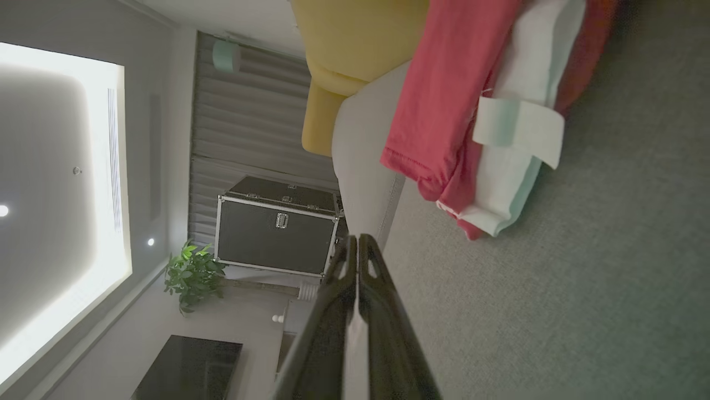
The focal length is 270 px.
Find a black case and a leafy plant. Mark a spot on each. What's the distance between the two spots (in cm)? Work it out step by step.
Black case: at (277, 215), depth: about 270.1 cm
Leafy plant: at (193, 270), depth: about 308.4 cm
Difference in the image plane: about 123.5 cm
Depth difference = 308.4 - 270.1 = 38.3 cm
Straight-line distance = sqrt(difference in the image plane^2 + depth difference^2) = sqrt(123.5^2 + 38.3^2) = 129.3 cm
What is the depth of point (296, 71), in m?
3.25
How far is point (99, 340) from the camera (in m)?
2.50
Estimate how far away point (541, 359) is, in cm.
13.6
